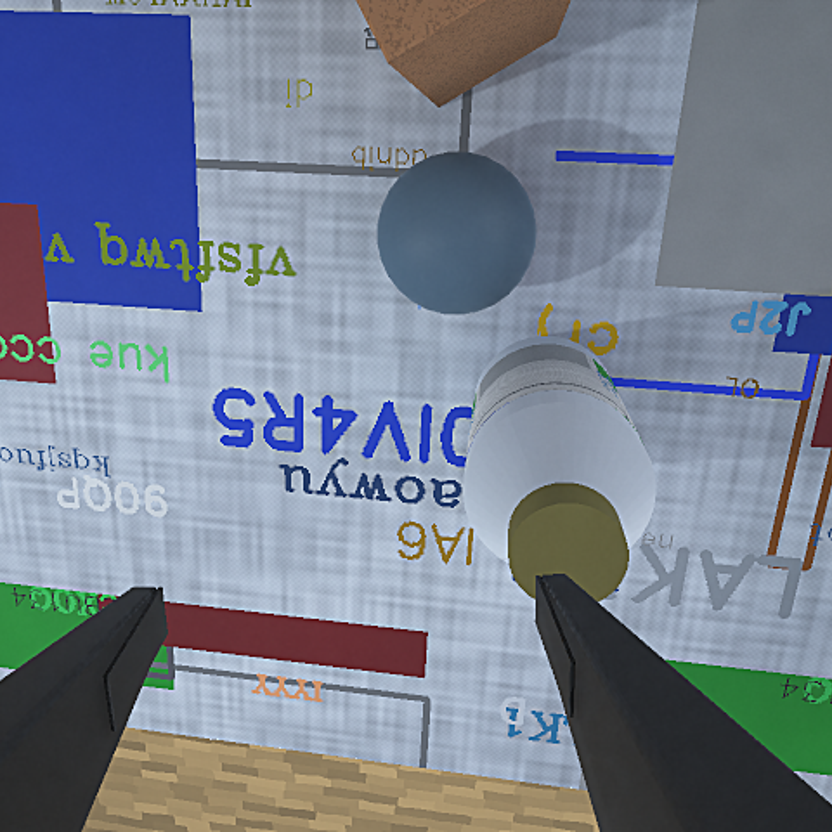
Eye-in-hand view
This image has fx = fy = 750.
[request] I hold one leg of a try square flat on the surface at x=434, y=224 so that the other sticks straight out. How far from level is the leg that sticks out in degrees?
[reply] 73
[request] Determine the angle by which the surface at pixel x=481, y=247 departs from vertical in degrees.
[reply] 69
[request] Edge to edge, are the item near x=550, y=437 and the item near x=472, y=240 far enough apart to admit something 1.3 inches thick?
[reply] nope
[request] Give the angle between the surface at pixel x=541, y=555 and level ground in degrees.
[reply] 0
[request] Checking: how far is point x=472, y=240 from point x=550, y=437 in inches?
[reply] 2.9
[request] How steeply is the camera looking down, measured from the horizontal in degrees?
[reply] 71
